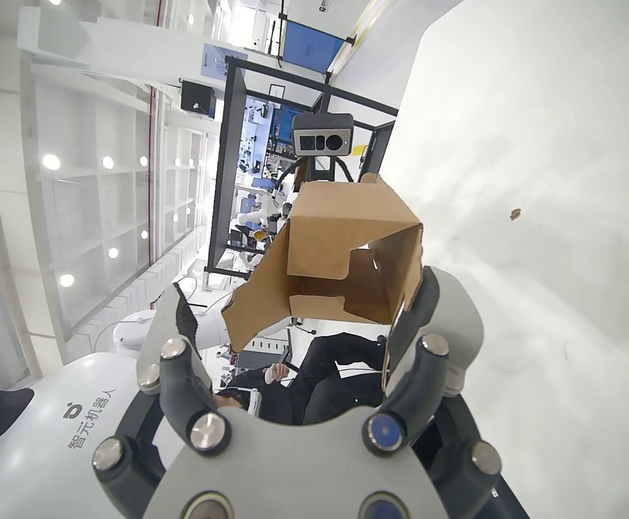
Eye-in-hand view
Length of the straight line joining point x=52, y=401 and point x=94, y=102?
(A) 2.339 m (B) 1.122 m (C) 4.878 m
(C) 4.878 m
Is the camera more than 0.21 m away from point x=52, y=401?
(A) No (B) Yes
(B) Yes
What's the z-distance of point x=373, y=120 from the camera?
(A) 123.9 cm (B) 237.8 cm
(B) 237.8 cm
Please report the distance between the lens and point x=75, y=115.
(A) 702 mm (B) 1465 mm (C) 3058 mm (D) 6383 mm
(C) 3058 mm
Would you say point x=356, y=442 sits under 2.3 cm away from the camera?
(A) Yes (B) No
(B) No
